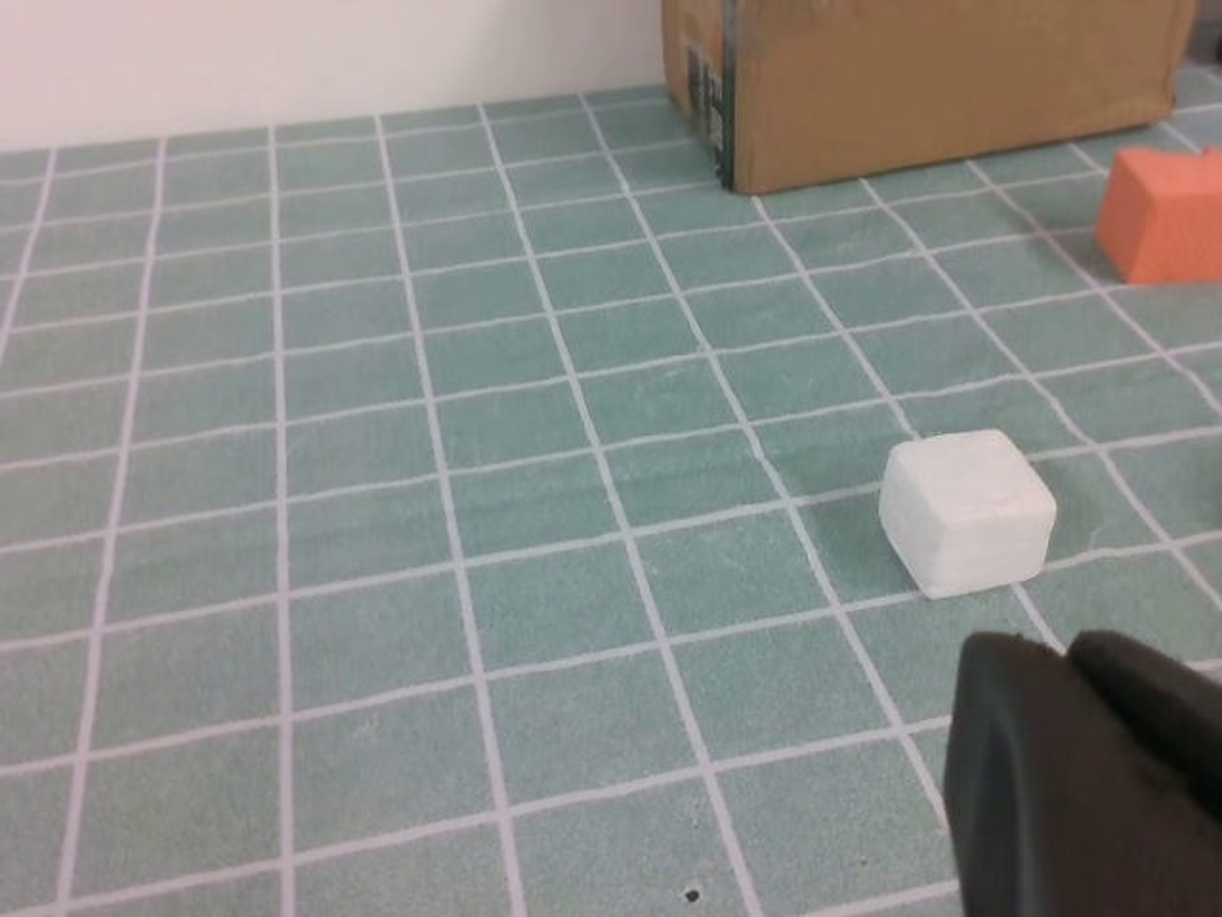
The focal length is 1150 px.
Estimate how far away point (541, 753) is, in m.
0.290
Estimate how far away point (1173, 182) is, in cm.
40.9
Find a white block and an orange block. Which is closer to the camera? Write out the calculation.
White block: at (969, 509), depth ≈ 30.6 cm
Orange block: at (1163, 214), depth ≈ 41.1 cm
Depths: 30.6 < 41.1
Closer to the camera: white block
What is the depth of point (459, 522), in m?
0.354
